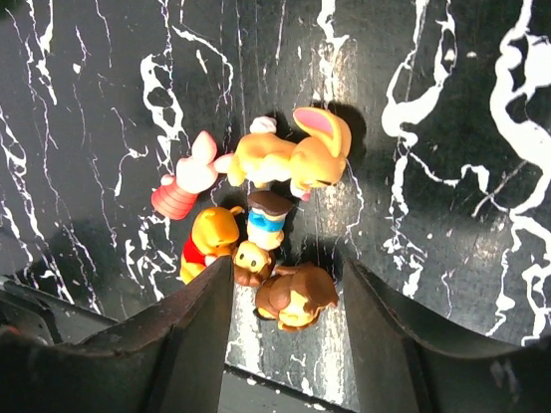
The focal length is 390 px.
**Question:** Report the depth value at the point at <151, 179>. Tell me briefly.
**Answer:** About 23.8 cm.

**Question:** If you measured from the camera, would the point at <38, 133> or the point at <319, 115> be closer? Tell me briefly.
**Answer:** The point at <319, 115> is the nearer one.

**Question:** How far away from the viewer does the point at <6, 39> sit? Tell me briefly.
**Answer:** Roughly 25.1 cm.

